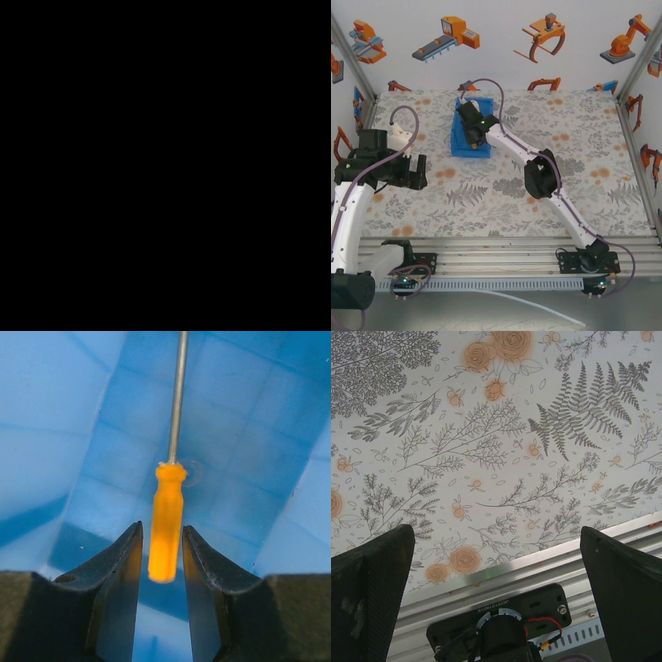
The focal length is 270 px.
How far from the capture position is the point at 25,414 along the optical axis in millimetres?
155

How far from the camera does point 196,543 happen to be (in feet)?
0.362

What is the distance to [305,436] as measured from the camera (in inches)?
6.20

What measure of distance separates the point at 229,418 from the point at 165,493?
0.193 feet

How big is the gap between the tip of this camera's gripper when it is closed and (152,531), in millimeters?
7

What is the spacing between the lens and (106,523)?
0.174 meters

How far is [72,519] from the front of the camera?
6.87 inches

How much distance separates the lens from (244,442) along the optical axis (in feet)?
0.525

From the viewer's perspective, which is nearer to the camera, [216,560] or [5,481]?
[216,560]

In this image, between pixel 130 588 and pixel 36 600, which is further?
pixel 130 588

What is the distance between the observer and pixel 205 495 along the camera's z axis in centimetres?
16.7

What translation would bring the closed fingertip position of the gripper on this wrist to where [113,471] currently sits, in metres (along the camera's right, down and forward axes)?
(-0.030, -0.034, 0.018)

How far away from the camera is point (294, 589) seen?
0.033 meters

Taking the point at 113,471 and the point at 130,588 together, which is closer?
the point at 130,588

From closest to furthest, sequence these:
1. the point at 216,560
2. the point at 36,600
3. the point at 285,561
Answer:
1. the point at 36,600
2. the point at 216,560
3. the point at 285,561

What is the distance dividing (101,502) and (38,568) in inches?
2.50

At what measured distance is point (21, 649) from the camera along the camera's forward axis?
0.108 ft

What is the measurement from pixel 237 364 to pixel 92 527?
13.1 centimetres

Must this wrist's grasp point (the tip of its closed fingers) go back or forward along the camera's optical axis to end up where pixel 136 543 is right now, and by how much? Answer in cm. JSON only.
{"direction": "back", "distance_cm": 3.1}

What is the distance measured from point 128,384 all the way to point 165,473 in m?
0.058

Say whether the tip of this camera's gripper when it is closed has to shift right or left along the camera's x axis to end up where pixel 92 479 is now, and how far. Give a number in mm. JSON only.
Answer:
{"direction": "left", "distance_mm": 44}

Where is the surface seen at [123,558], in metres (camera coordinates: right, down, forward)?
(-0.014, 0.021, 0.094)

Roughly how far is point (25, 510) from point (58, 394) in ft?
0.241

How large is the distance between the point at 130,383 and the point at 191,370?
36 mm

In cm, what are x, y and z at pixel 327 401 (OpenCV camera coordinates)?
(9.2, -5.4, 15.3)

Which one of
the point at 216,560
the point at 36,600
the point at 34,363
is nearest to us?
the point at 36,600

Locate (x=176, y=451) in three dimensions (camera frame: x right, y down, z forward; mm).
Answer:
(7, -26, 156)
